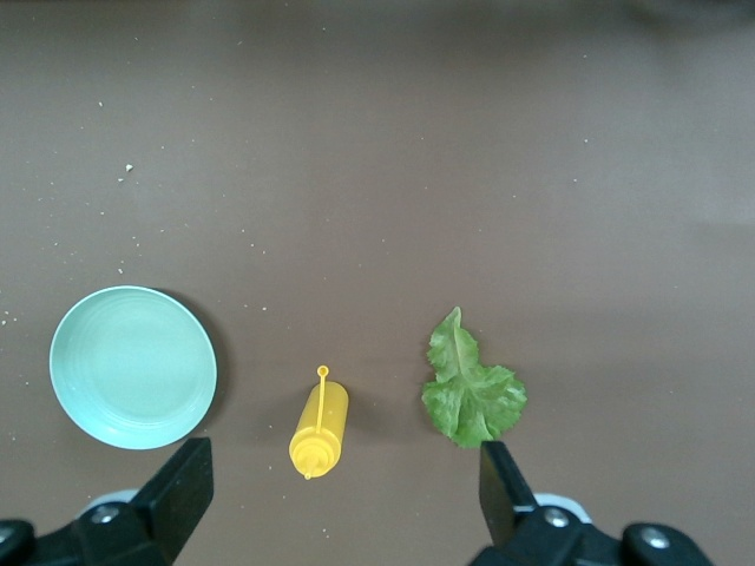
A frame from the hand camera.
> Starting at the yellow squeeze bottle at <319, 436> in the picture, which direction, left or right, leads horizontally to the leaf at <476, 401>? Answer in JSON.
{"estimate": "right"}
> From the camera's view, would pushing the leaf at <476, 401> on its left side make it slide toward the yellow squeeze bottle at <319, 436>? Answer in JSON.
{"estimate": "no"}
